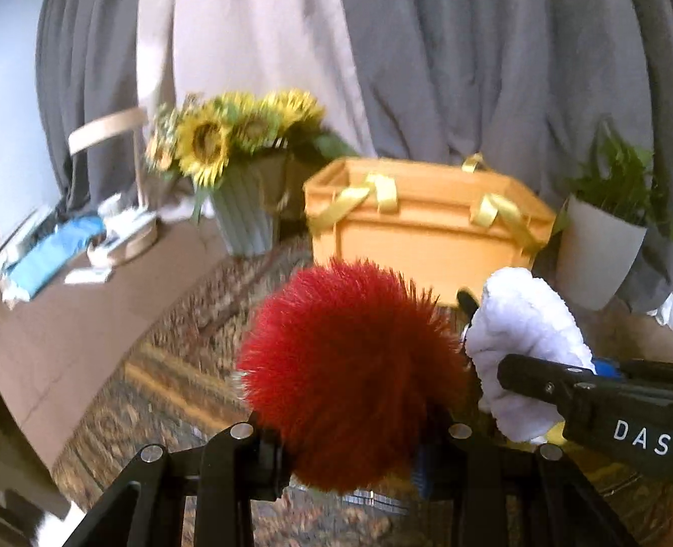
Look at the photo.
Where in the image do you see the round wooden stand, and how far from the camera (in inches)?

139,243, 21.4 inches

What's the distance to the sunflower vase from the camera position, in inches?

The camera is 15.9 inches from the sunflower vase.

